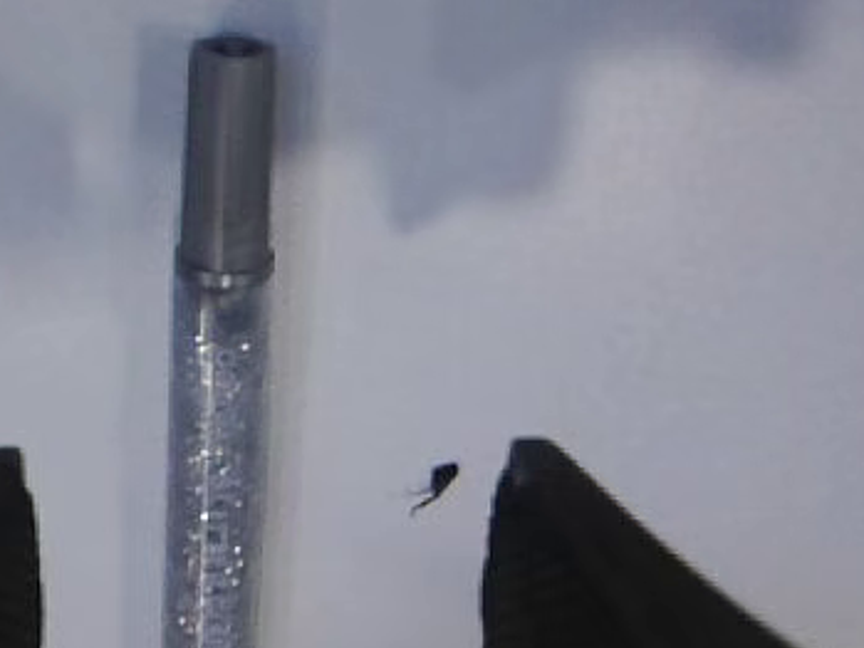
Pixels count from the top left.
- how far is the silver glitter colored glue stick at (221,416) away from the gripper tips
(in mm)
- Right now, the silver glitter colored glue stick at (221,416) is 54mm from the gripper tips.
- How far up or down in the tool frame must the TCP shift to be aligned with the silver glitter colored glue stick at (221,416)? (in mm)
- In the gripper's frame, the vertical correction needed to align with the silver glitter colored glue stick at (221,416) is 24mm down.
